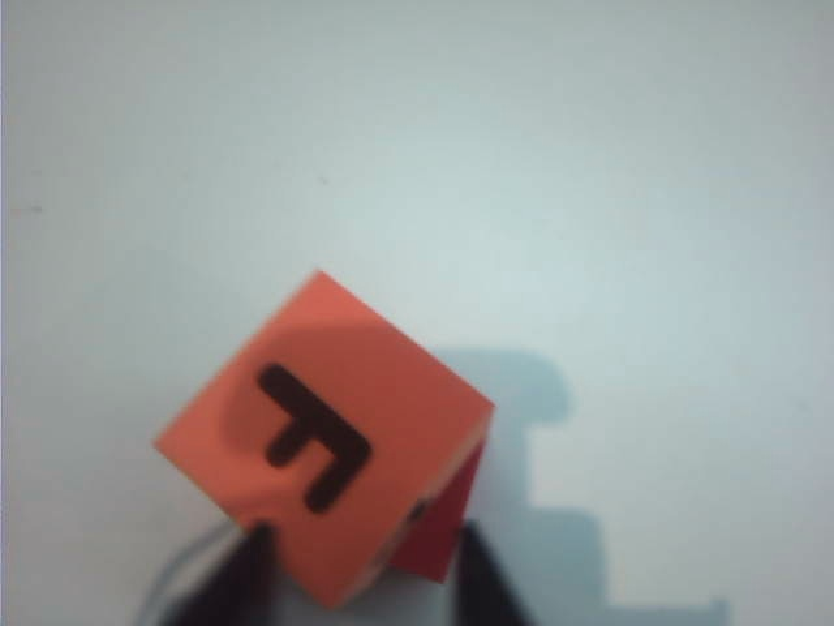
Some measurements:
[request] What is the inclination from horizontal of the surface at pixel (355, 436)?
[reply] ~0 degrees
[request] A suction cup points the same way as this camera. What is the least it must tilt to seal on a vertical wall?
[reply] ~71 degrees
